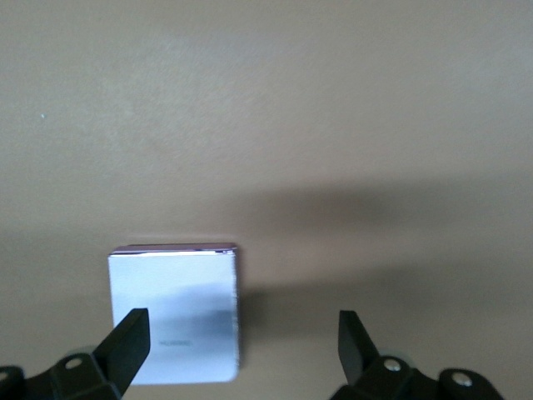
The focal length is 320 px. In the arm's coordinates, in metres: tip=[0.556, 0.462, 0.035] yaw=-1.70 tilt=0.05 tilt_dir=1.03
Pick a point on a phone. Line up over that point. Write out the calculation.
Phone: at (175, 312)
Spot straight below the gripper: (254, 288)
Gap right in the picture ≈ -0.044 m
Gap up in the picture ≈ -0.008 m
Picture right, in the arm's axes = (cos(yaw), sin(yaw)) = (cos(-1.70), sin(-1.70)) = (-0.129, -0.992)
Picture up, in the arm's axes = (-sin(yaw), cos(yaw)) = (0.992, -0.129)
Move = gap right × picture right + gap up × picture up = -0.044 × (-0.129, -0.992) + (-0.008) × (0.992, -0.129) = (-0.002, 0.045) m
New position = tip + move = (0.556, 0.462) + (-0.002, 0.045) = (0.554, 0.507) m
Distance to move = √((-0.002)² + 0.045²) = 0.045 m
Lined up before the move (within 0.02 m)? 0.045 ≥ 0.02, so no
